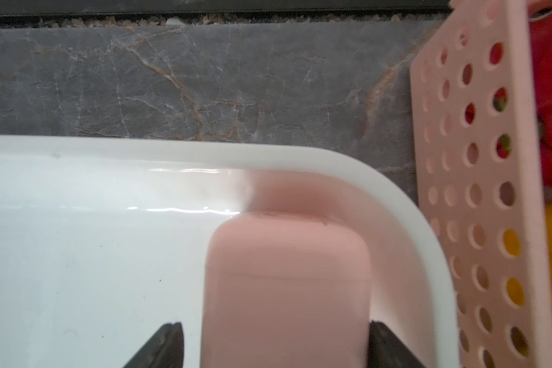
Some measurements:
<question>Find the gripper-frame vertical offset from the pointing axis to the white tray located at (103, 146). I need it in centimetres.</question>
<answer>Up 5.6 centimetres</answer>
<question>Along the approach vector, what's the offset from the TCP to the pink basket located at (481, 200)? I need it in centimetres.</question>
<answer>Roughly 2.8 centimetres</answer>
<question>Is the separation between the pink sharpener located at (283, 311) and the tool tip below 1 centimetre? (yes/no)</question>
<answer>No</answer>
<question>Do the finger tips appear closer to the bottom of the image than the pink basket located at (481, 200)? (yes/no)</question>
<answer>Yes</answer>
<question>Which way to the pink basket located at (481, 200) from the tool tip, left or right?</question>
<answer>Right</answer>
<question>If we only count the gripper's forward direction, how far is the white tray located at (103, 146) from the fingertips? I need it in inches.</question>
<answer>Roughly 1.0 inches</answer>
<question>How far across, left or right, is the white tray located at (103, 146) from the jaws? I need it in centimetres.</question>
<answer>Left 6.0 centimetres</answer>
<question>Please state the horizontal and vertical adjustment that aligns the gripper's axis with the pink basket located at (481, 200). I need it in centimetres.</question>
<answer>Right 7.9 centimetres, up 3.5 centimetres</answer>
